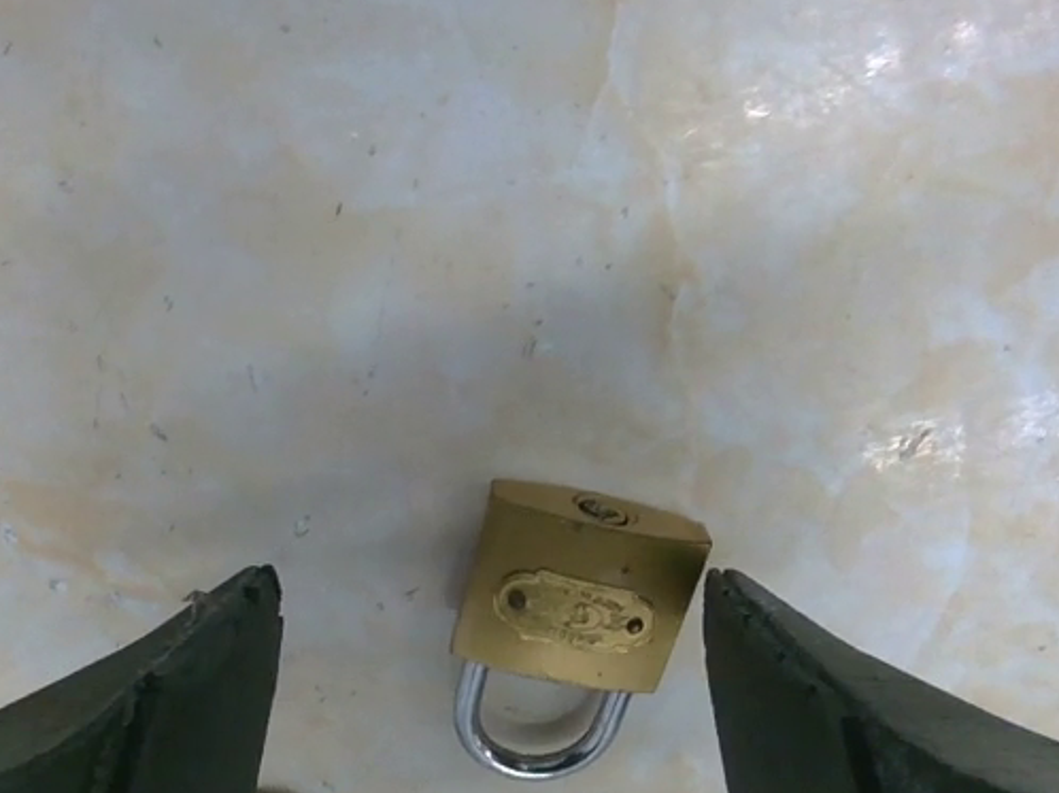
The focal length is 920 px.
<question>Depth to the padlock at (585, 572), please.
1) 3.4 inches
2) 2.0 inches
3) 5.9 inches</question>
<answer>3) 5.9 inches</answer>
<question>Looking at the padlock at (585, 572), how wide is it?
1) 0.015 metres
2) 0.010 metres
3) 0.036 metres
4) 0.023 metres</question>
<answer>3) 0.036 metres</answer>
